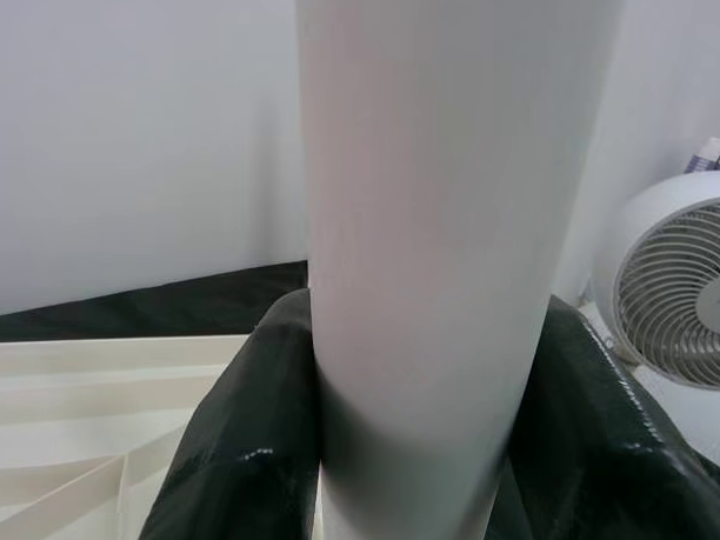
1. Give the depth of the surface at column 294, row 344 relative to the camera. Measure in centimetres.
I'd estimate 6.8 centimetres.
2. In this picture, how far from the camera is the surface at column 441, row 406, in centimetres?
Close to 6.1 centimetres.
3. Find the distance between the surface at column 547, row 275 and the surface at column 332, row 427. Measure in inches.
About 1.5 inches, straight-line.
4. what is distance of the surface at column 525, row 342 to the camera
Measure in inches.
Roughly 2.4 inches.
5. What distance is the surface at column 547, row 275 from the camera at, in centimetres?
It's roughly 5.8 centimetres from the lens.
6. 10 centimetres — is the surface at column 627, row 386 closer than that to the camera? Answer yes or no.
Yes
